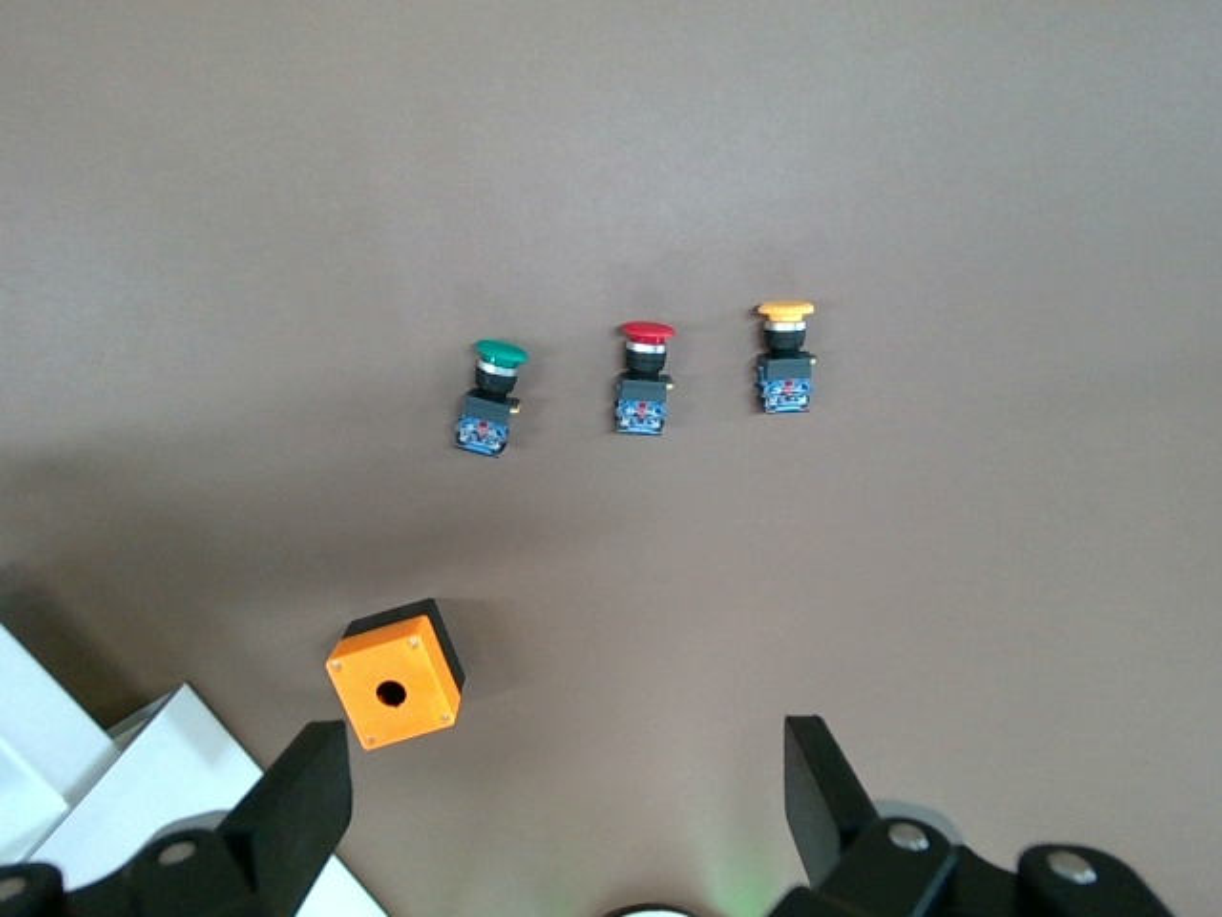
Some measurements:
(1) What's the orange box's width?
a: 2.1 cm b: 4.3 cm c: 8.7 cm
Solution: c
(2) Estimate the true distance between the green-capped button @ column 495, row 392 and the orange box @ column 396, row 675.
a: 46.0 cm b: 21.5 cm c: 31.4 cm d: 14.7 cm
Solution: b
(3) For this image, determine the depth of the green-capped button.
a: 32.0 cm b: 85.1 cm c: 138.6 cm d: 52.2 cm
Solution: d
